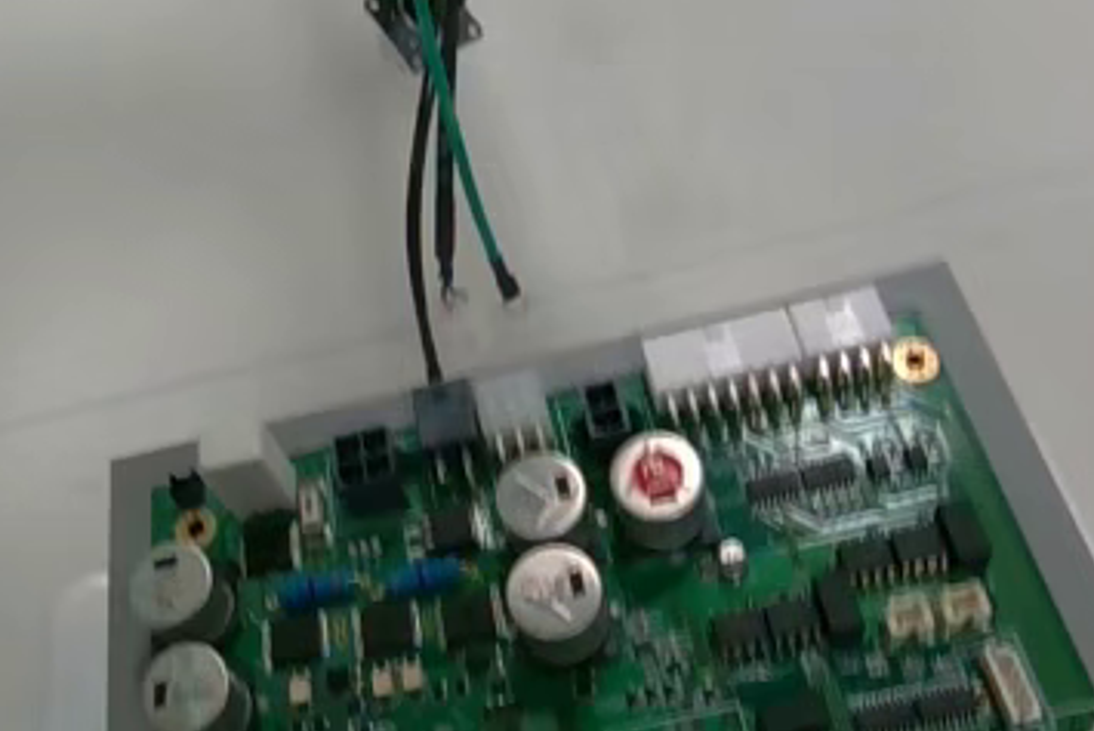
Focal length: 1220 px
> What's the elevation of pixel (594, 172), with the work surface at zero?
0.0in
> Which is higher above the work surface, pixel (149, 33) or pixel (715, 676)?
pixel (715, 676)
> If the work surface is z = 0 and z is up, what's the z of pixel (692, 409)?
5.9in
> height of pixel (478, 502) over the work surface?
5.7in
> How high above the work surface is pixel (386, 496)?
5.8in
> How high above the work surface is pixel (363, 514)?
5.7in
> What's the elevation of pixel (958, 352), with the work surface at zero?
5.7in
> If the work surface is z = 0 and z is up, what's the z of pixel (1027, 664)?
5.7in
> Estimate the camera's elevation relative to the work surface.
14.5in
